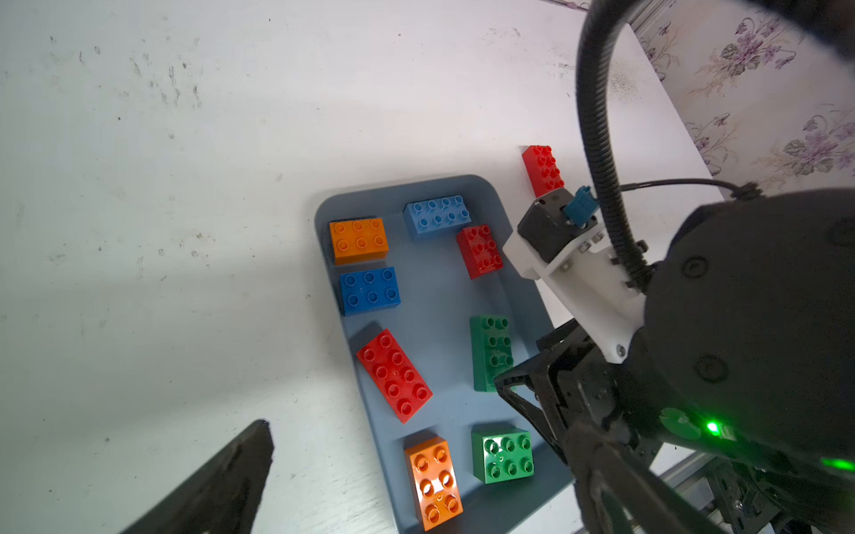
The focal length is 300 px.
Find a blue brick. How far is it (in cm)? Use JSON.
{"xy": [369, 288], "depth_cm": 25.8}
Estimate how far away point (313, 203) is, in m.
0.288
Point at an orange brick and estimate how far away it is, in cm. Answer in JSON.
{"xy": [429, 457], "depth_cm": 23.2}
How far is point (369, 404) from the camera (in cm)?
24.7
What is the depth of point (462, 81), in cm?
41.6
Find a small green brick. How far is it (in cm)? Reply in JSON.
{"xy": [503, 460], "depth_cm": 24.9}
